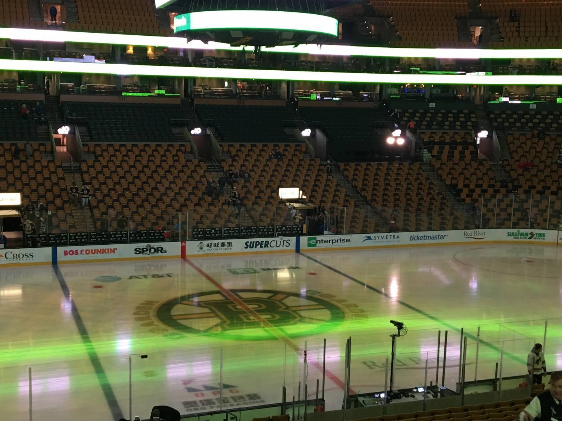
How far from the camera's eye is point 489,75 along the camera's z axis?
37.8 metres

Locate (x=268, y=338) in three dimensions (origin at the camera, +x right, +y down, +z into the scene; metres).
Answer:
(-0.30, 3.05, 16.13)

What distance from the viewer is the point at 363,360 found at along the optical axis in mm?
12897

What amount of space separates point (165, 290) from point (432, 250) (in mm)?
13118

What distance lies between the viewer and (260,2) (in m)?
13.6

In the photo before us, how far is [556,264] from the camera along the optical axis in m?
26.5

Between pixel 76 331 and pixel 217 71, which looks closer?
pixel 76 331

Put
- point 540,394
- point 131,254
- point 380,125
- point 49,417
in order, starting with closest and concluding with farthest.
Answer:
1. point 540,394
2. point 49,417
3. point 131,254
4. point 380,125

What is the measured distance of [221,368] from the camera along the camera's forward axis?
12.5 metres

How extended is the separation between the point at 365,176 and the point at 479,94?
43.3 feet

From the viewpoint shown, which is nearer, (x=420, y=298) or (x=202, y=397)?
(x=202, y=397)

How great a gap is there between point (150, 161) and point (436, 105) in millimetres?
18870

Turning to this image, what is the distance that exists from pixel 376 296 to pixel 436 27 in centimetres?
2642

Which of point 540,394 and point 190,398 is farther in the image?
point 190,398

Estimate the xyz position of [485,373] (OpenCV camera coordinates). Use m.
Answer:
(3.89, 3.11, 13.03)

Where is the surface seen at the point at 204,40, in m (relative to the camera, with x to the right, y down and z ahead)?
(-1.72, -3.81, 15.15)

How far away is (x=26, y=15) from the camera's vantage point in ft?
112

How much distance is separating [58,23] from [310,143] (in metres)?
14.0

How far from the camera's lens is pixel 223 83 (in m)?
39.4

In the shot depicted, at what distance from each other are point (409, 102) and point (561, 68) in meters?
8.36

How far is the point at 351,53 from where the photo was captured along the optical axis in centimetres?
3523

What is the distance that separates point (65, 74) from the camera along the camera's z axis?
36.0 meters

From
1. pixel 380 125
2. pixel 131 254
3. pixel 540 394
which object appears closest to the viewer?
pixel 540 394
